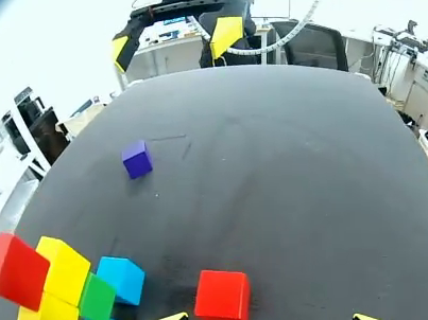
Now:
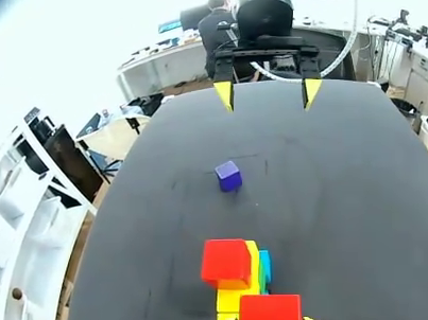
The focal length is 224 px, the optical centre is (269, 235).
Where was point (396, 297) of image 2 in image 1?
out of view
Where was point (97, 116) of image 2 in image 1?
[89, 102]
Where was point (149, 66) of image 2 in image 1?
[149, 57]
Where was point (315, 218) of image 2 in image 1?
[225, 219]
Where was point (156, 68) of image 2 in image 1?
[156, 60]
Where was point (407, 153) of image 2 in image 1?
[390, 144]
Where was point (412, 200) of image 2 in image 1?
[390, 205]
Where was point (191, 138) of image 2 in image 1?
[131, 119]
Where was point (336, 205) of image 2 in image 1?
[262, 201]
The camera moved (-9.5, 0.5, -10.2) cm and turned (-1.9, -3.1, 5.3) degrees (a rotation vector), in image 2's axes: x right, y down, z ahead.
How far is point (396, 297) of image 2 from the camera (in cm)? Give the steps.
Match in image 1: out of view, so can't triangulate
Estimated depth: about 23.8 cm
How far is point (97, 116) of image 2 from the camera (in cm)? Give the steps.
Match in image 1: (89, 102)
Lens distortion: too large to triangulate
Estimated depth: about 153.6 cm
